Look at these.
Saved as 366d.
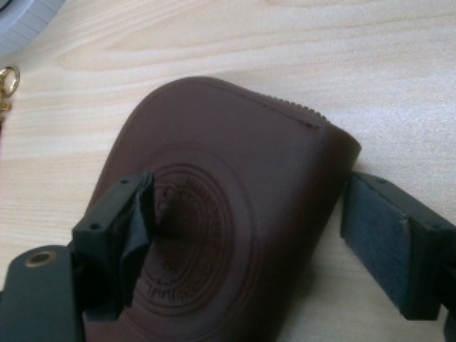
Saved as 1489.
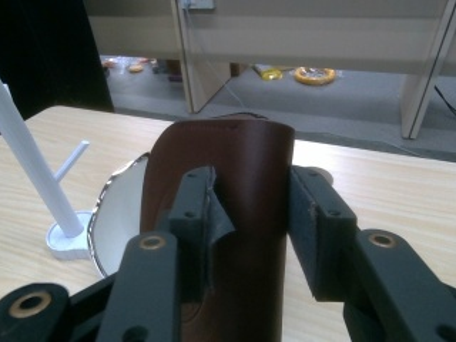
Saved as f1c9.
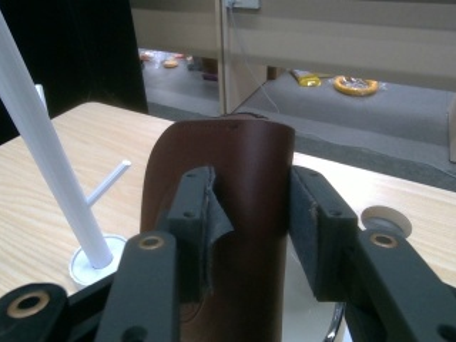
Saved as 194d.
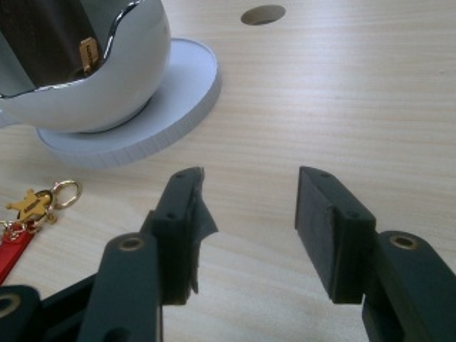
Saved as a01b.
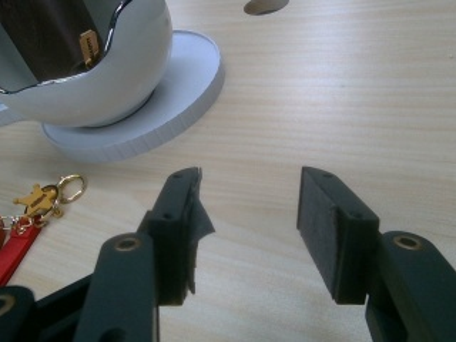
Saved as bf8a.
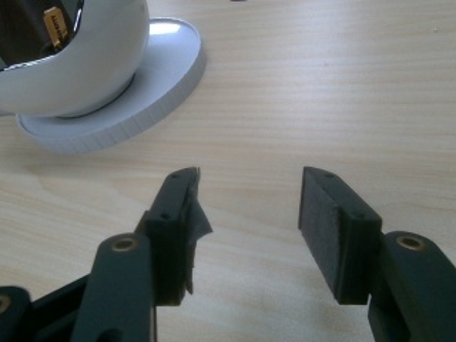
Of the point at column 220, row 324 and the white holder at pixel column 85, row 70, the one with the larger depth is the white holder at pixel column 85, row 70.
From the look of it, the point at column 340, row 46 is 22.4 centimeters from the camera.
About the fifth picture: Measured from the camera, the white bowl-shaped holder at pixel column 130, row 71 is 19.2 centimeters away.
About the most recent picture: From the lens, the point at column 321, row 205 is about 8.7 centimeters away.
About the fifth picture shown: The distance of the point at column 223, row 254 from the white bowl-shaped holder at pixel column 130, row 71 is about 12.5 centimeters.
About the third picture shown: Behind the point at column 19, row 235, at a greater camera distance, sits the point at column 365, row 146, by 124.0 centimeters.
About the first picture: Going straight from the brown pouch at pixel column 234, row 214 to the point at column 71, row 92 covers 15.3 centimeters.
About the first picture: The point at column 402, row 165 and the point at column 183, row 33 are 11.8 centimeters apart.
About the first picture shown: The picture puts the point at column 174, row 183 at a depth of 10.0 centimeters.
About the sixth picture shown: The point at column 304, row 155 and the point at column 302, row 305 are 7.7 centimeters apart.
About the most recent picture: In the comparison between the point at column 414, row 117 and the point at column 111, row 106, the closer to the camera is the point at column 414, row 117.
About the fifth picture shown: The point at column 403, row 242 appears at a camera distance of 7.0 centimeters.
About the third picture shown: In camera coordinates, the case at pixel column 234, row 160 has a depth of 9.6 centimeters.
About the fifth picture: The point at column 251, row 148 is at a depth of 20.3 centimeters.
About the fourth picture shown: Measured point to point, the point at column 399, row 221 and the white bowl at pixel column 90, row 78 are 18.4 centimeters apart.
